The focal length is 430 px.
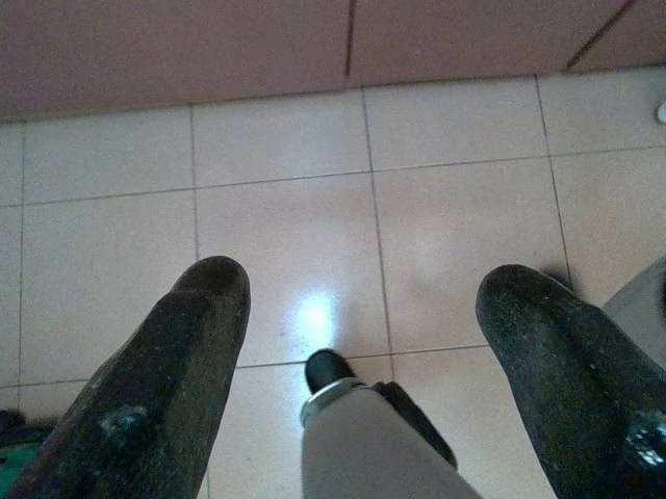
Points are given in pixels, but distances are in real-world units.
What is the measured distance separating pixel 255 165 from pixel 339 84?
0.191 m

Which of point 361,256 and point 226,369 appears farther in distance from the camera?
point 361,256

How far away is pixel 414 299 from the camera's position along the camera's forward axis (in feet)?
2.159

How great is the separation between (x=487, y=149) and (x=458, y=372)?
36.3cm

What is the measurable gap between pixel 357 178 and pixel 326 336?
25.8cm

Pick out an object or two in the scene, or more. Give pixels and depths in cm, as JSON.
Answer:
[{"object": "pale floor tiles", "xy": [292, 156], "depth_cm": 68.8}]

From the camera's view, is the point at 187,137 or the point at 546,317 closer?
the point at 546,317

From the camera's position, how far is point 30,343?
0.657m

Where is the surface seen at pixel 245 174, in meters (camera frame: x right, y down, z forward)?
(-0.150, -0.120, 0.684)

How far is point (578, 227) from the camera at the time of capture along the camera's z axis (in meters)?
0.667

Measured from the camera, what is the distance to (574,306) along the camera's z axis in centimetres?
7.5

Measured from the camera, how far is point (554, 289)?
0.273ft

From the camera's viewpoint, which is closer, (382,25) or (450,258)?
(382,25)

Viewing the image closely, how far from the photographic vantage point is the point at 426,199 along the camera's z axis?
26.48 inches

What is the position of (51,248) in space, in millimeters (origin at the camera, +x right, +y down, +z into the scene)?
(-464, 3, 675)

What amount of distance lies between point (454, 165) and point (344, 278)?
0.257 m

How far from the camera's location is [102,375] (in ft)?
0.201

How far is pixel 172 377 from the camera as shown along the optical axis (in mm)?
60
